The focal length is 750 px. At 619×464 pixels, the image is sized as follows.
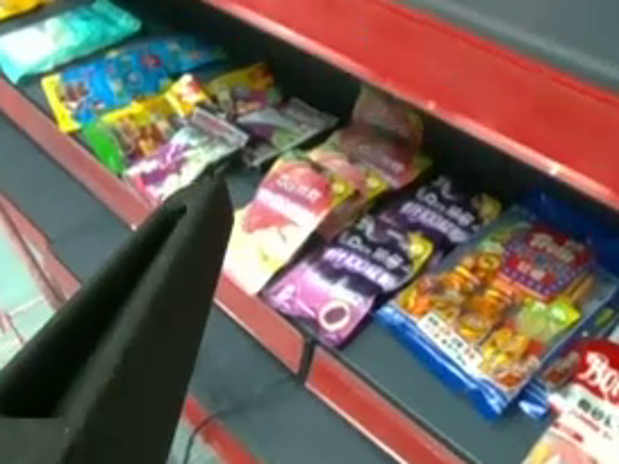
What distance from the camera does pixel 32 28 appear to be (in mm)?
1238

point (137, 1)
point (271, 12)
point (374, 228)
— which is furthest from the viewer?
point (137, 1)

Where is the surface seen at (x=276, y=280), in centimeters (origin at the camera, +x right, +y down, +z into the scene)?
(-3.0, 5.2, 80.6)

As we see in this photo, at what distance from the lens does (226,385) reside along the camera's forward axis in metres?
1.19

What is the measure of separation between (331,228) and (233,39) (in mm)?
469

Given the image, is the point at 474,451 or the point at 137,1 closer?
the point at 474,451

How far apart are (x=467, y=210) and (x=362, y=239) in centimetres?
11.9

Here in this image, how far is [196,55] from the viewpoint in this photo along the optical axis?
1.16 metres

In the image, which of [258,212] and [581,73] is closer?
[581,73]

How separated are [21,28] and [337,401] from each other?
2.743 ft

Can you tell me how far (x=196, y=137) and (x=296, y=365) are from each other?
345 millimetres

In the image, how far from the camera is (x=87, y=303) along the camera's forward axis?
0.330 ft

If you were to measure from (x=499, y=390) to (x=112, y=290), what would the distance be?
57.2 cm

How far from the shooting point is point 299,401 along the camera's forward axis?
1.13 m

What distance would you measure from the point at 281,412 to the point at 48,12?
2.483 feet

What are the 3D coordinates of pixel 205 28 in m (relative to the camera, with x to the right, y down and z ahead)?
(-0.153, -0.316, 1.218)

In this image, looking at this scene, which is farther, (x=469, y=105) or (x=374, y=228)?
(x=374, y=228)

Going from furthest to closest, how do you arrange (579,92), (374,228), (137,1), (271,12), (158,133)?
(137,1) > (158,133) > (374,228) > (271,12) > (579,92)

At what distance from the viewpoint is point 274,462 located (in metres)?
1.08

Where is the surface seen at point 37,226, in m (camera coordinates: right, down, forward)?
(-0.489, -0.009, 1.515)

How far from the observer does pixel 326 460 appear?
1066 millimetres

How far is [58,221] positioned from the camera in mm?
1519

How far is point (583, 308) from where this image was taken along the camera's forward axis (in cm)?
67.0
